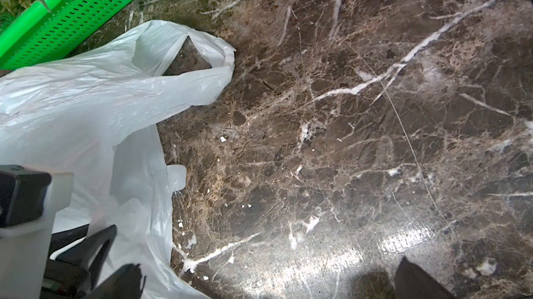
In the end effector's frame, what is the left/right and up/down move toward the white plastic bag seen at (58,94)?
[a] 214 millimeters left; 4 millimeters up [b] 214 millimeters right; 4 millimeters up
a
By how much should the gripper move forward to bring its tips level with the white plastic bag?
[a] 334 millimeters [b] 183 millimeters
b
